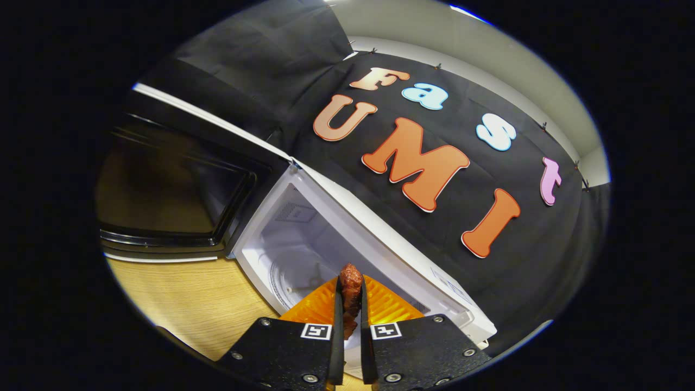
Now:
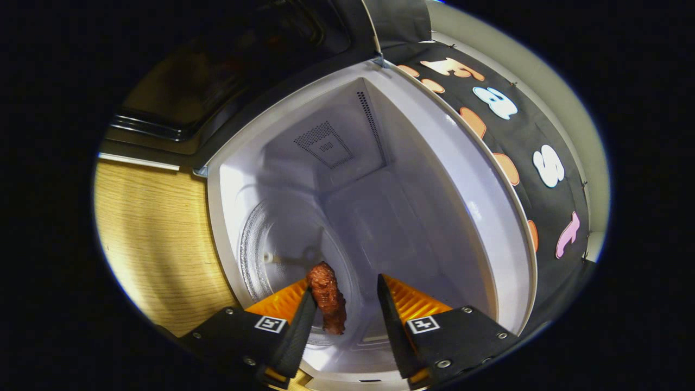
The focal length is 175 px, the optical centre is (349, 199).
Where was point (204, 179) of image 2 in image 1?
[234, 259]
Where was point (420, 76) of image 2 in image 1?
[354, 102]
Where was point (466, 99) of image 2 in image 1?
[397, 107]
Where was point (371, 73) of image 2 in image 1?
[293, 176]
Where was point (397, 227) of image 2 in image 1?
hidden
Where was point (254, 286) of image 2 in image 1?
[289, 306]
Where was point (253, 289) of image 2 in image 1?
[289, 307]
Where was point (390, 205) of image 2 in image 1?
hidden
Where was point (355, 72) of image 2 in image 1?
[286, 177]
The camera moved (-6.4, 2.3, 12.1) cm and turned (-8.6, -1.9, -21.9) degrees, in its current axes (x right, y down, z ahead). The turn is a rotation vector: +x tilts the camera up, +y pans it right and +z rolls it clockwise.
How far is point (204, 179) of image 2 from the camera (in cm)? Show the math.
In image 1: (234, 259)
Lens distortion: too large to triangulate
Depth: about 14.2 cm
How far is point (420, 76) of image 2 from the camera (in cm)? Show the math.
In image 1: (354, 102)
Lens distortion: too large to triangulate
Depth: about 53.6 cm
